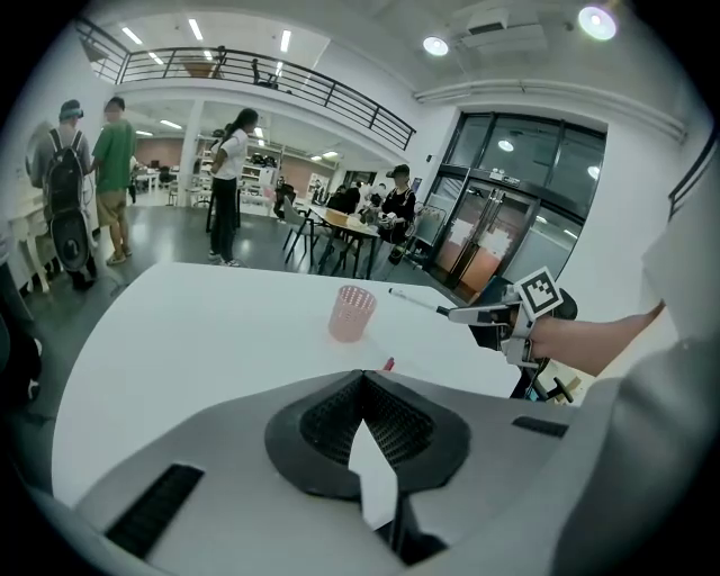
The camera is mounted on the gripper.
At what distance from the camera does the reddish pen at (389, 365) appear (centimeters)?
around 34.1 centimeters
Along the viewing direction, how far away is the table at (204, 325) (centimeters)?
around 25.0 centimeters
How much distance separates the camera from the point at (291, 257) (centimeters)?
around 230.4 centimeters
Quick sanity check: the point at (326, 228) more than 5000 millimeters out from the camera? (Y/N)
N
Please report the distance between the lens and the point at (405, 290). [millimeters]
around 737 millimeters
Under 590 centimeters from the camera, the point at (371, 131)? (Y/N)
Y
